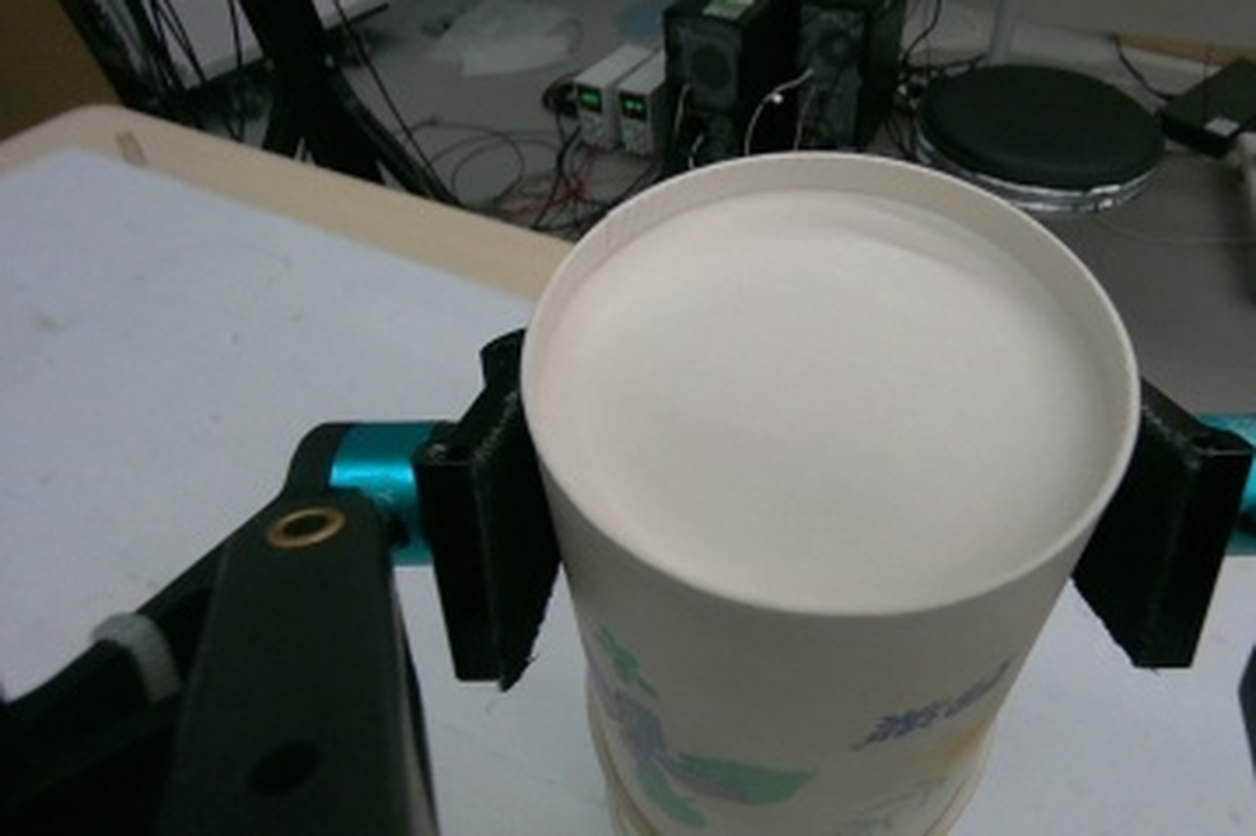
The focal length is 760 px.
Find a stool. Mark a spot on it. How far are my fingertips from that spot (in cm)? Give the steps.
Where the fingertips would meet: at (798, 459), depth ≈ 11.2 cm
Stool: at (1044, 127), depth ≈ 96.3 cm
Forward = object depth - fingertip depth = 96.3 - 11.2 = 85.1 cm
Right of the fingertips ≈ 38.1 cm
Down from the fingertips ≈ -37.2 cm
Distance = √(forward² + right² + down²) = √(85.1² + 38.1² + (-37.2)²) = 100.4 cm
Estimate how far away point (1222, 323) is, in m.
1.40
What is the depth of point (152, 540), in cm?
31.9
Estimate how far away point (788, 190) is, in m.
0.10
